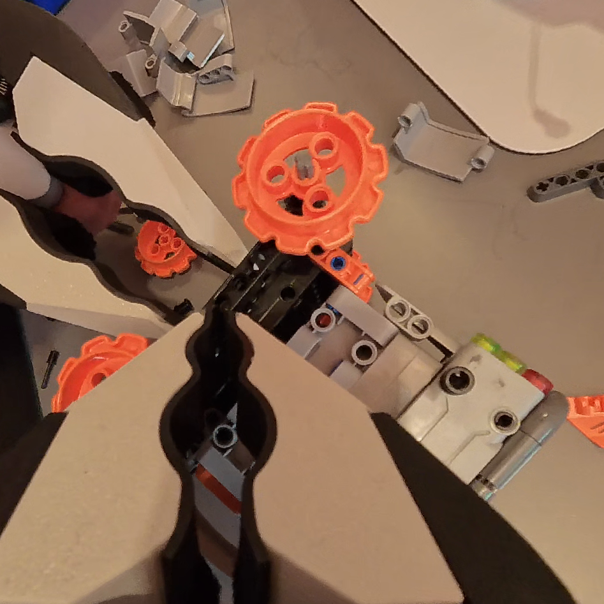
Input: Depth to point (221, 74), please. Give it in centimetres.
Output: 32.2 centimeters
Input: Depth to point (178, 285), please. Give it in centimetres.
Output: 28.8 centimeters
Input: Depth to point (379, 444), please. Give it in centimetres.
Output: 8.9 centimeters
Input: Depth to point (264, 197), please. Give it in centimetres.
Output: 14.1 centimeters
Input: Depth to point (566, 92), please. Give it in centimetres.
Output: 28.1 centimeters
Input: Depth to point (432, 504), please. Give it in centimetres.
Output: 7.8 centimeters
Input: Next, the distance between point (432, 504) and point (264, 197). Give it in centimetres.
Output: 9.1 centimeters
